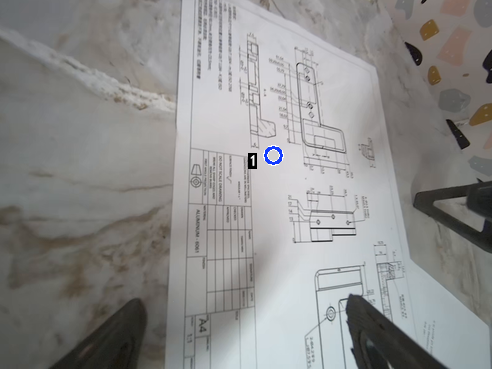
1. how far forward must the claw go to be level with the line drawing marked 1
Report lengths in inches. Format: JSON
{"result_in": 3.1}
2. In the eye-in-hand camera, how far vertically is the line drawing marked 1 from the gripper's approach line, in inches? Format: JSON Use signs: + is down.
{"down_in": -1.7}
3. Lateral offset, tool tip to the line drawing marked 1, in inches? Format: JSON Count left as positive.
{"left_in": -0.9}
